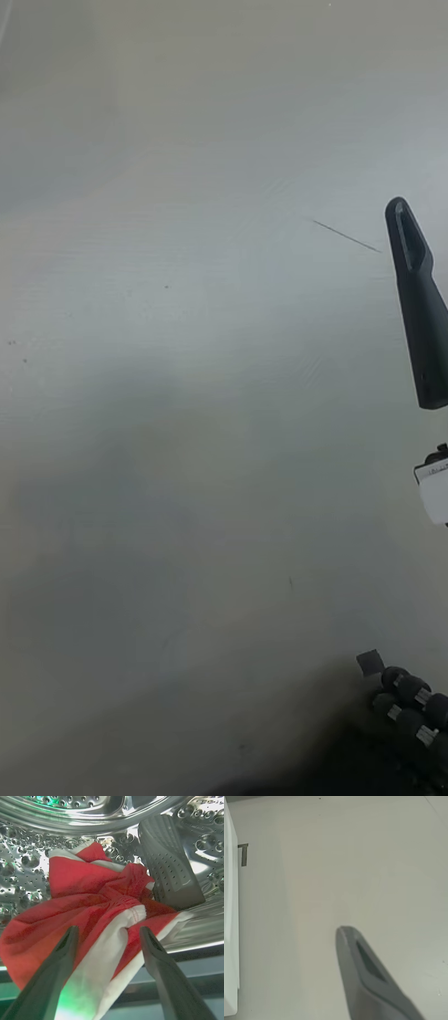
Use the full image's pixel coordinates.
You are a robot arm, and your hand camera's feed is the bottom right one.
The camera's distance to the spot at pixel (235, 900) comes out to 0.592 m.
The camera's distance to the spot at pixel (232, 876) comes out to 0.613 m.
The camera's distance to the spot at pixel (434, 801) comes out to 0.840 m.
